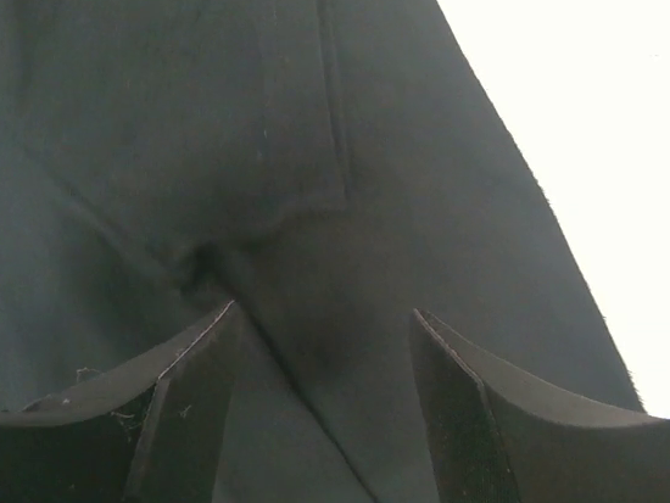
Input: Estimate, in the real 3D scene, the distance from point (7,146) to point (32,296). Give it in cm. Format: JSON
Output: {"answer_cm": 5.4}
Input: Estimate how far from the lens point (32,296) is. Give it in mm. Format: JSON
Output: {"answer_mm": 174}
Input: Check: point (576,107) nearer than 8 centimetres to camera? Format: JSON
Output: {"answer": false}
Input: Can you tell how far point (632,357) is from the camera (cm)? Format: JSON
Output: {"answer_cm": 20.7}
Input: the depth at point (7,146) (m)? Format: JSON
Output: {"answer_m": 0.158}
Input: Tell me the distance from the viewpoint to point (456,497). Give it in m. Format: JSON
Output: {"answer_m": 0.096}
